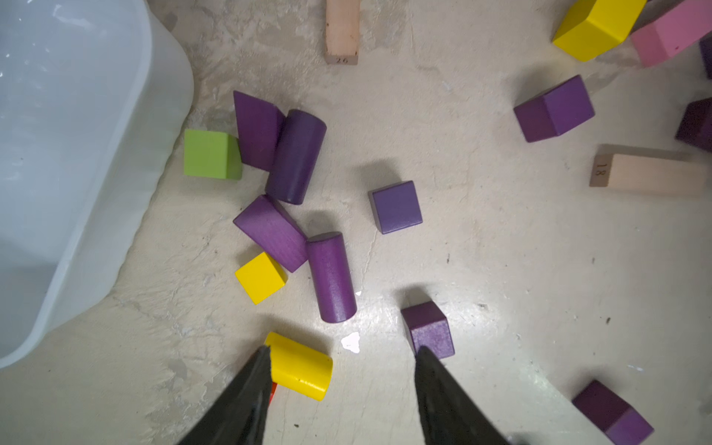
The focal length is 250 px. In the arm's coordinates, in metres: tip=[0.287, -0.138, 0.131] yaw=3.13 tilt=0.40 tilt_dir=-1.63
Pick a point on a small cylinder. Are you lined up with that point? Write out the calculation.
Small cylinder: at (305, 128)
Spot straight below the gripper: (342, 281)
Gap right in the image: about -0.025 m
Gap up in the image: about 0.102 m
Image right, in the arm's axes = (cos(yaw), sin(yaw)) = (cos(3.13), sin(3.13)) = (-1.000, 0.012)
Image up, in the arm's axes = (-sin(yaw), cos(yaw)) = (-0.012, -1.000)
Move = gap right * image right + gap up * image up = -0.025 * (-1.000, 0.012) + 0.102 * (-0.012, -1.000) = (0.024, -0.102) m
Goal = tip + move = (0.287, -0.138) + (0.024, -0.102) = (0.311, -0.240) m
Length of the move = sqrt(0.024^2 + (-0.102)^2) = 0.105 m
Lined up (within 0.02 m)? 0.105 >= 0.02, so no
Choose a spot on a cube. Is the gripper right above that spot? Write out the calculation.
Cube: at (394, 200)
Spot straight below the gripper: (342, 281)
Gap right in the image: about 0.037 m
Gap up in the image: about 0.055 m
Image right, in the arm's axes = (cos(yaw), sin(yaw)) = (cos(3.13), sin(3.13)) = (-1.000, 0.012)
Image up, in the arm's axes = (-sin(yaw), cos(yaw)) = (-0.012, -1.000)
Move = gap right * image right + gap up * image up = 0.037 * (-1.000, 0.012) + 0.055 * (-0.012, -1.000) = (-0.038, -0.055) m
Goal = tip + move = (0.287, -0.138) + (-0.038, -0.055) = (0.249, -0.193) m
Length of the move = sqrt((-0.038)^2 + (-0.055)^2) = 0.067 m
Lined up (within 0.02 m)? 0.067 >= 0.02, so no
